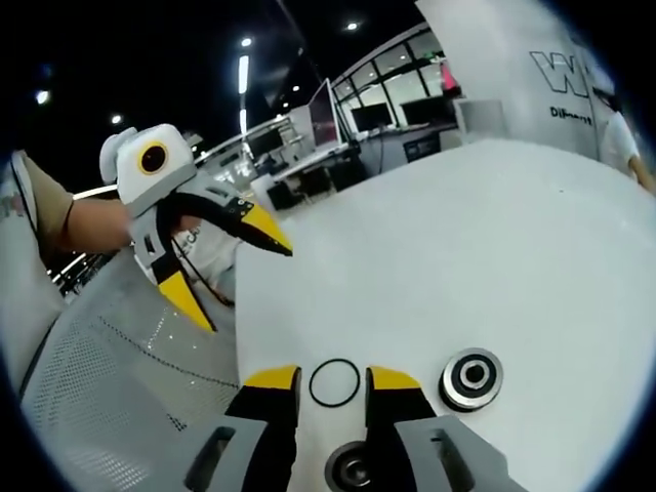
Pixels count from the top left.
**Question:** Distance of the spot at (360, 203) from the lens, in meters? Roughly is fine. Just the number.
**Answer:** 0.45

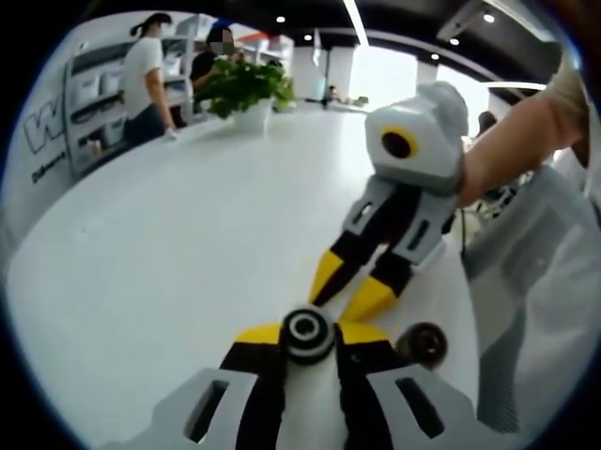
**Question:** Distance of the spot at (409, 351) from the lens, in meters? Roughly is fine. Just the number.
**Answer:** 0.11

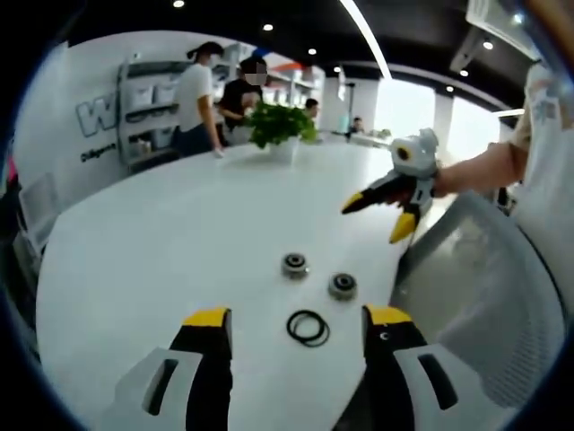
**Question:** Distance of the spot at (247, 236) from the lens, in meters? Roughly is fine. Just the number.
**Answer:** 0.37

